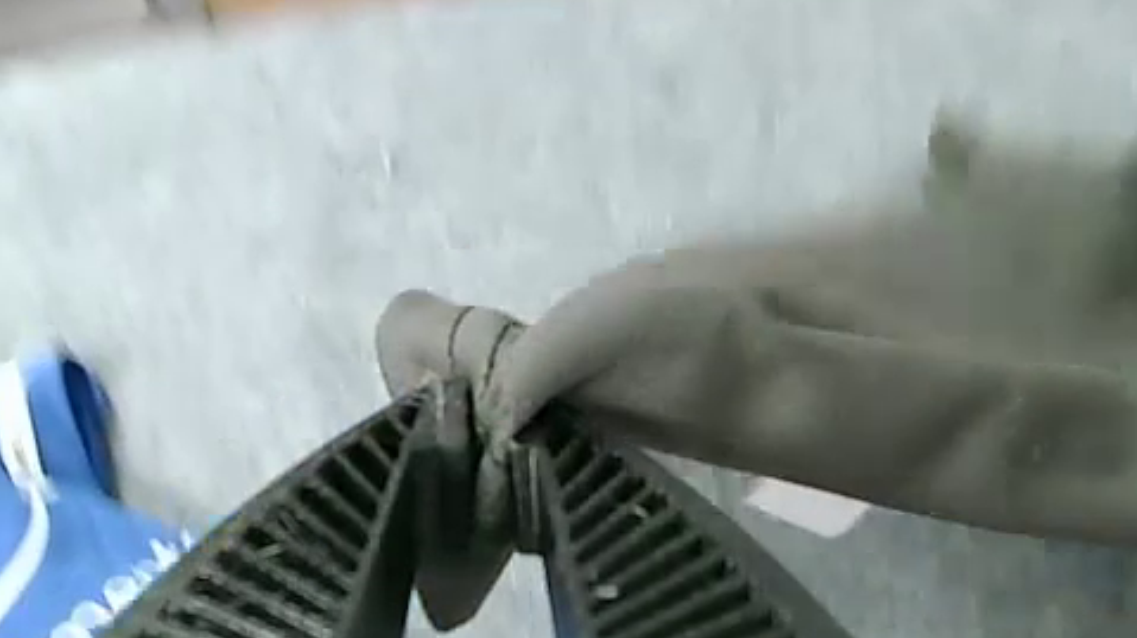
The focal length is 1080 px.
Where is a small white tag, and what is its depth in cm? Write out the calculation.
Pixel: (805, 508)
Edges: (746, 493), (854, 522)
Span in the image = √((854 - 746)² + (522 - 493)²) = 112 px
Real span ≈ 3.8 cm
Distance = focal length × real span / span in the image = 1080 × 3.8 / 112 = 36.6 cm
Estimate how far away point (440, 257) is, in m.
0.470
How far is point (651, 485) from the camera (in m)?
0.109
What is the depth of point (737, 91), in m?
0.481
